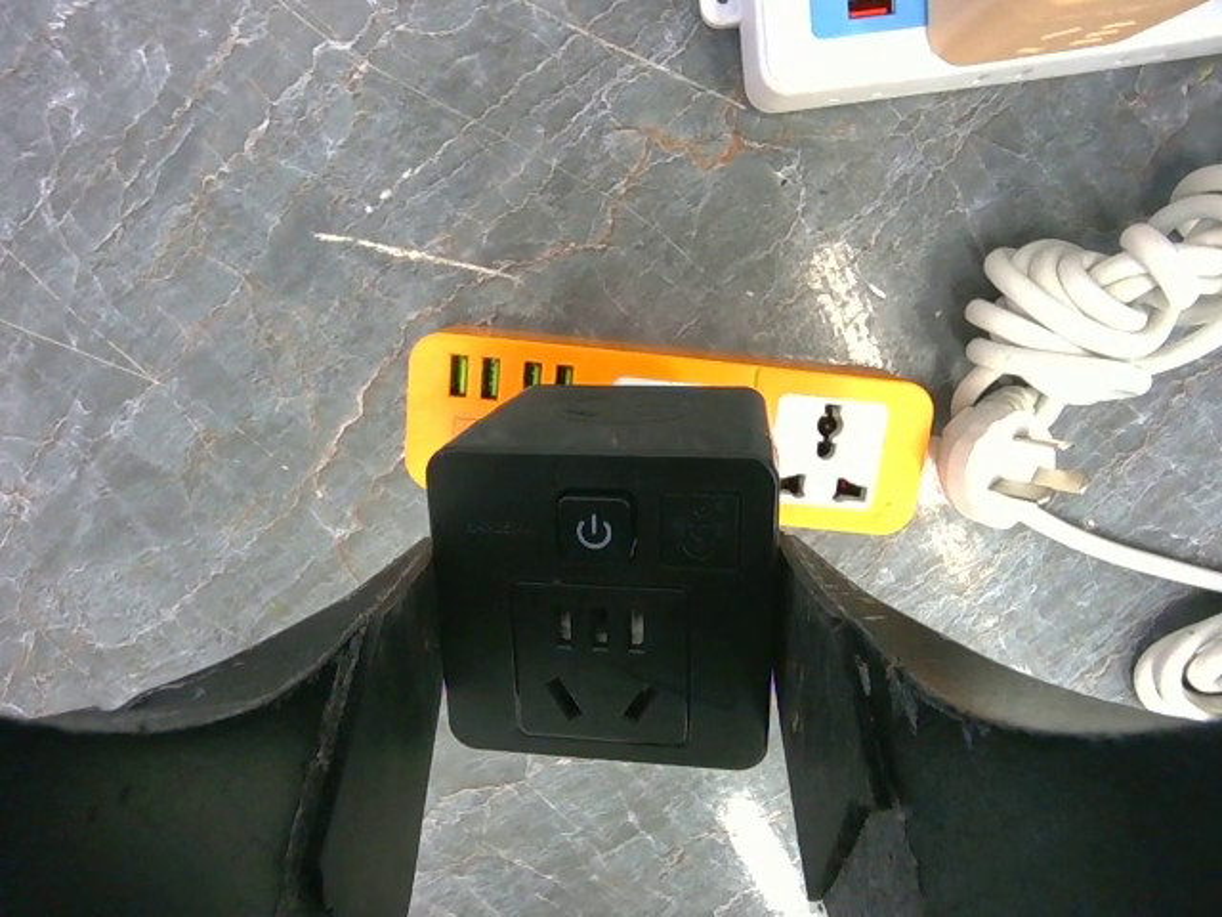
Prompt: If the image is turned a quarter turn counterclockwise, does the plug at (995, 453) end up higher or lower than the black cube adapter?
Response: Higher

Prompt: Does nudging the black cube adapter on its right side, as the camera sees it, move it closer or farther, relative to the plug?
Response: Farther

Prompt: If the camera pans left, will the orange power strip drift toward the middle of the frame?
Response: No

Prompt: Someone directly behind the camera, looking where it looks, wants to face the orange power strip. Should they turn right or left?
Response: Right

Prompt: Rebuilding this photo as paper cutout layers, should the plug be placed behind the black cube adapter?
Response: Yes

